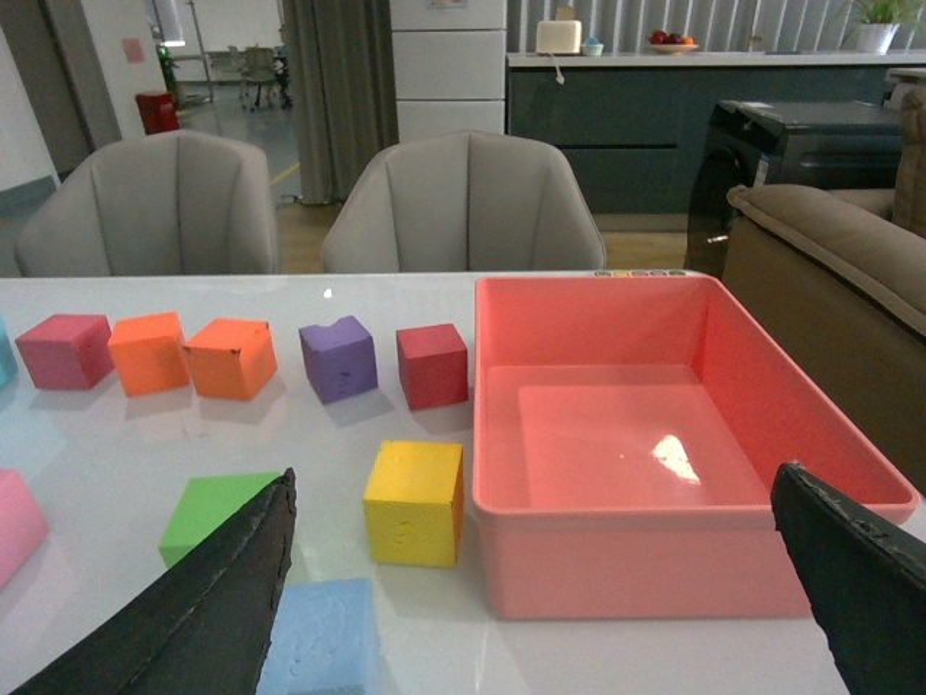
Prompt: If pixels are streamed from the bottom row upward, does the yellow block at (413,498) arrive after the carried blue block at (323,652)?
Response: yes

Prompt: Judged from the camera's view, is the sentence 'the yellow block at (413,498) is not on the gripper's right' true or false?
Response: true

